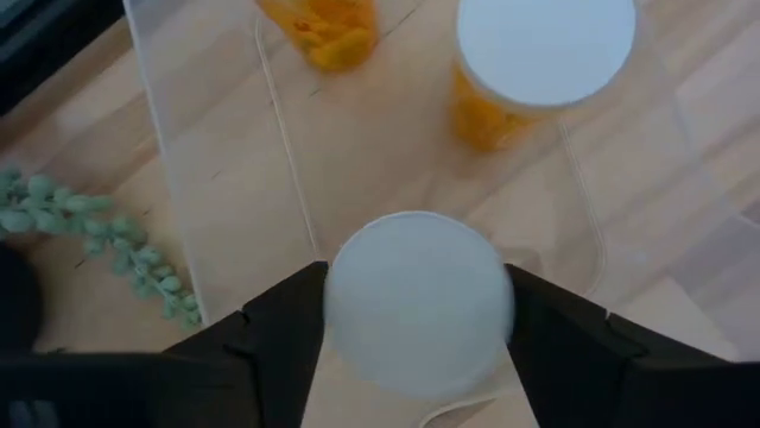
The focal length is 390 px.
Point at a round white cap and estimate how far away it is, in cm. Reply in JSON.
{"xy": [418, 290], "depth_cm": 8.7}
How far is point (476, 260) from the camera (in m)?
0.088
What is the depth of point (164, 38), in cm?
18.4
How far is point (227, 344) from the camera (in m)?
0.062
